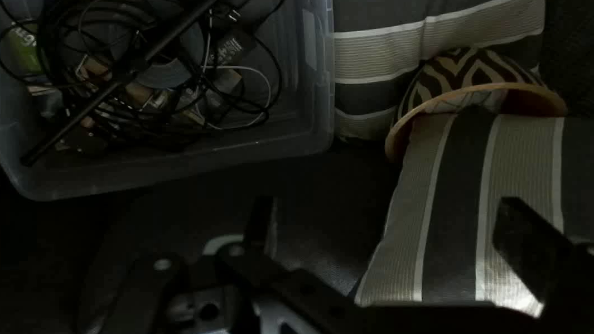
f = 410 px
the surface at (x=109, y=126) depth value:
78.0 centimetres
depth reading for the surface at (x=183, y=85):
75.8 centimetres
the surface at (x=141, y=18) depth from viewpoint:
67.7 centimetres
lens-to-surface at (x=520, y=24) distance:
70.8 centimetres
